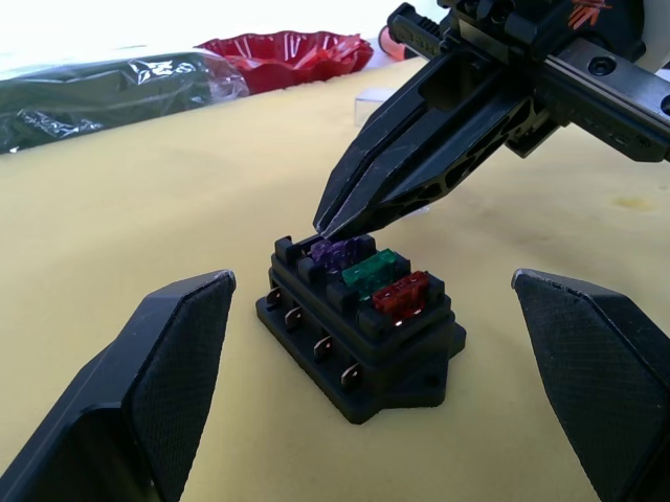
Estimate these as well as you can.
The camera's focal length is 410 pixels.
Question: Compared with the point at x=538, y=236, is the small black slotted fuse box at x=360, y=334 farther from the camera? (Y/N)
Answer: N.

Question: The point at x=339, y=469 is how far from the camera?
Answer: 11.8 centimetres.

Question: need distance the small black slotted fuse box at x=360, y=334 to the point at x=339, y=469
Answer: 3.8 centimetres.

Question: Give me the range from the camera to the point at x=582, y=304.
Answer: 7.7 centimetres.

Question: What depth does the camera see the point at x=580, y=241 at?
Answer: 21.3 centimetres.

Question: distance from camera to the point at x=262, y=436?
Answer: 12.7 centimetres.

